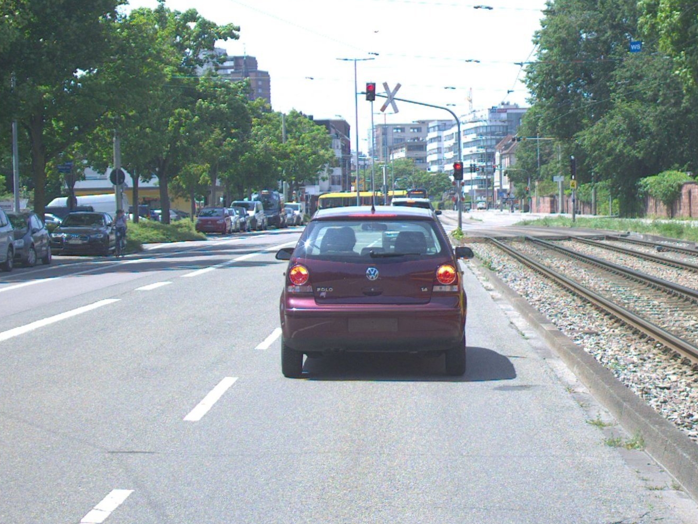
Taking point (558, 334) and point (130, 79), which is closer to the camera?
point (558, 334)

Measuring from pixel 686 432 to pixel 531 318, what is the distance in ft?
39.8

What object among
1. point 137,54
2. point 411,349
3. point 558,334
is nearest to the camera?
point 411,349

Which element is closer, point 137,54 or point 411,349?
point 411,349

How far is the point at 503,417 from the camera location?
508 inches

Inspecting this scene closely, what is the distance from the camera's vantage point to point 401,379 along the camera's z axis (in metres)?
15.3

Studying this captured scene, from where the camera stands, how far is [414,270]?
48.8 ft

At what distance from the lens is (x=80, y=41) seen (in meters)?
55.2

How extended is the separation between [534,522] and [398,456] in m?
2.25

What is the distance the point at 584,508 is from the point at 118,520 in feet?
7.62

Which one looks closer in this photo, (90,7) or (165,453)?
(165,453)

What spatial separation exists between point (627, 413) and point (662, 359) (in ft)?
13.4

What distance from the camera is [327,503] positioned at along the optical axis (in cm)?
921

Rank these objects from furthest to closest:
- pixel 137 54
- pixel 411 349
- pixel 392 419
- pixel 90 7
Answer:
1. pixel 137 54
2. pixel 90 7
3. pixel 411 349
4. pixel 392 419

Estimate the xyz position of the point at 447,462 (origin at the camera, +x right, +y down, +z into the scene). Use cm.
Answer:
(59, 119, 1077)

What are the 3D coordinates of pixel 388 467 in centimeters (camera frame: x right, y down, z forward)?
(23, 119, 1054)

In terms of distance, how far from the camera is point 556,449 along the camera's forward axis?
11412 millimetres

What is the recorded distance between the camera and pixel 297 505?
9241mm

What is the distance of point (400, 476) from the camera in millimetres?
10243

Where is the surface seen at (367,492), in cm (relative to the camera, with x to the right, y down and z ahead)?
(10, 121, 960)

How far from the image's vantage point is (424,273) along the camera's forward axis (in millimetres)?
14883

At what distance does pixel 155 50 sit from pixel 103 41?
8.22 meters

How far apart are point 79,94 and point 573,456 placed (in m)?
54.9
